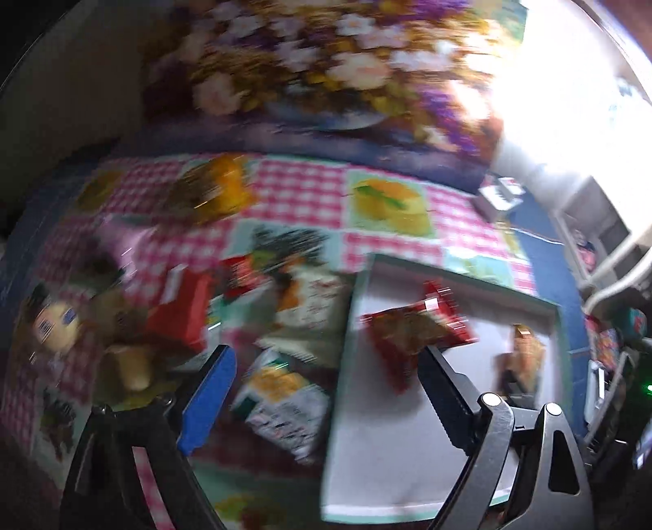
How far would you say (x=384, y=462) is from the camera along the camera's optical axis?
16.1 cm

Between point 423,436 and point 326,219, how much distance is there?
0.244m

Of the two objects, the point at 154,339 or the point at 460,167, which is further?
the point at 460,167

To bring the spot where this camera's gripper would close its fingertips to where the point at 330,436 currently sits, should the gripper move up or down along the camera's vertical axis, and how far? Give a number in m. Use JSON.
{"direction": "down", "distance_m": 0.074}

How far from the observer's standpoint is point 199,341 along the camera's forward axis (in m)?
0.159

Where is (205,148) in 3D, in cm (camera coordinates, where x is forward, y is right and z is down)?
(32.5, -19.1, -21.0)

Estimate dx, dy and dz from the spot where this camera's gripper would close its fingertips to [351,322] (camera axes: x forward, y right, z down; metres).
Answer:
(0.063, 0.021, -0.002)

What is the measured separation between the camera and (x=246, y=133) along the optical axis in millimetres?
312

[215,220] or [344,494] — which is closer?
[344,494]

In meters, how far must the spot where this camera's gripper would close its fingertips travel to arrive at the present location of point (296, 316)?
0.074

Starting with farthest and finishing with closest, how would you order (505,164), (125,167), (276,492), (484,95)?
(505,164)
(125,167)
(484,95)
(276,492)

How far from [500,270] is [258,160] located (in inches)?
14.67

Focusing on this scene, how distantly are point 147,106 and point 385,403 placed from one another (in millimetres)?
523

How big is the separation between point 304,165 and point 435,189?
0.201 m

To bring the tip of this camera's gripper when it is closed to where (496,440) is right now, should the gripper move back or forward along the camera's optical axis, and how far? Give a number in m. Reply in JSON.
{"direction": "back", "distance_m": 0.083}

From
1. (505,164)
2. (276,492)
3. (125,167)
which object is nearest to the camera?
(276,492)

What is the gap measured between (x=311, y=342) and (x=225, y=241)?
142mm

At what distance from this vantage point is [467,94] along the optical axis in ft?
0.785

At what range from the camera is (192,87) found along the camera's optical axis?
0.249m

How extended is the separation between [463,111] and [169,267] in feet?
1.423

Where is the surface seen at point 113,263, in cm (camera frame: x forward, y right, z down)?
(20.0, -23.1, -1.8)

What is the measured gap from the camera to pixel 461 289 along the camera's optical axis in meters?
0.242

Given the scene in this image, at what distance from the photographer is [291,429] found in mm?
150

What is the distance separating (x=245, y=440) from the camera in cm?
16.2

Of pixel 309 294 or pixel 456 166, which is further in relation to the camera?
pixel 456 166

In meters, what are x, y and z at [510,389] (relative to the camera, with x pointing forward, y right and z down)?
(0.136, 0.139, 0.082)

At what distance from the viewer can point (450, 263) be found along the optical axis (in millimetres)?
270
